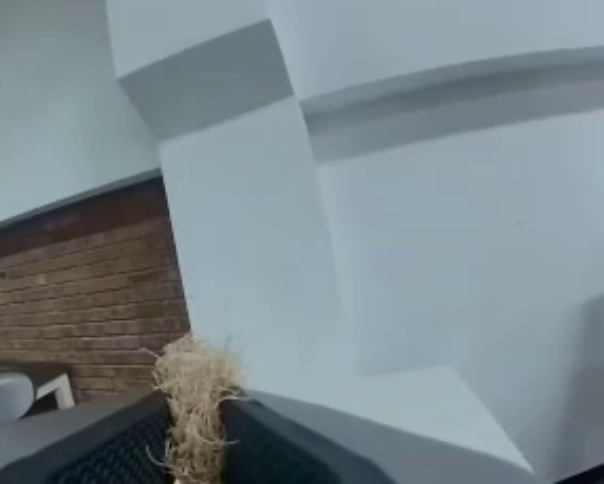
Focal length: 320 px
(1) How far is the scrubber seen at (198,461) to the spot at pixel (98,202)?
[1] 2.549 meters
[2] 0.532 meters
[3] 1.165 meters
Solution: 3
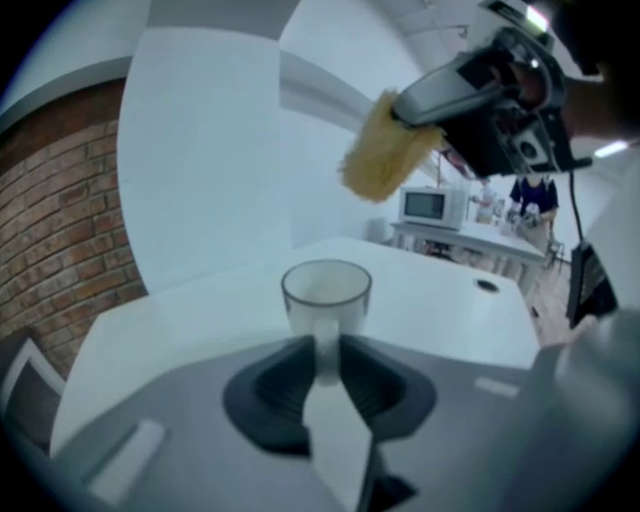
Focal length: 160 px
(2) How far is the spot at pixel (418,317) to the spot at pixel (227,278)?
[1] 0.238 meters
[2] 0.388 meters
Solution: 2
